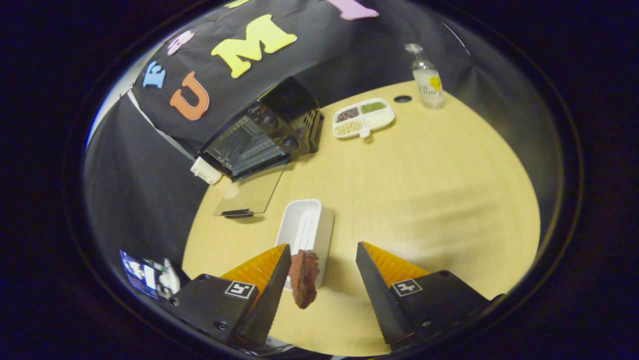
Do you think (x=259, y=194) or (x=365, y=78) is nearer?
(x=259, y=194)

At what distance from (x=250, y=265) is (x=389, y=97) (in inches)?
21.99

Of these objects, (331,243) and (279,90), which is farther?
(279,90)

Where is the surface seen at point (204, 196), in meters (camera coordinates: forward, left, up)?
(0.681, 0.641, -0.087)

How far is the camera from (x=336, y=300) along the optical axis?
15.7cm

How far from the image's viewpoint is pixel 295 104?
1.190 feet

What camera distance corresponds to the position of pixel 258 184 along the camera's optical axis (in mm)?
444

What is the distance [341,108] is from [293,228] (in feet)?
1.503

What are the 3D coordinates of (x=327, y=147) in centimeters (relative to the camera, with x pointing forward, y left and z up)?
(39.6, -0.9, 10.0)

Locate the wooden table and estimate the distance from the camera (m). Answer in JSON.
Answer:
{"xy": [439, 199], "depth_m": 0.189}

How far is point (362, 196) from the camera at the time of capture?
0.855ft

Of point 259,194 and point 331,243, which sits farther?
point 259,194

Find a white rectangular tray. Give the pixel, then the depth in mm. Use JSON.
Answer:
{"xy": [305, 225], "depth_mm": 261}

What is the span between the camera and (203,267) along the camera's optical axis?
1.050 feet

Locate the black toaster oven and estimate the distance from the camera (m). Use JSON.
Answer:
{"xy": [259, 137], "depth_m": 0.567}

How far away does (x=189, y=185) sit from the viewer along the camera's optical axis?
66.6 cm

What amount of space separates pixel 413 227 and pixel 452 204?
0.239 feet

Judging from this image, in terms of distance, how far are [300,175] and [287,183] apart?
3.8 centimetres

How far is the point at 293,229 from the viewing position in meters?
0.255

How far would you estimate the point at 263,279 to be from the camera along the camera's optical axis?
3.12 inches

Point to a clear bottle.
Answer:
[427, 77]
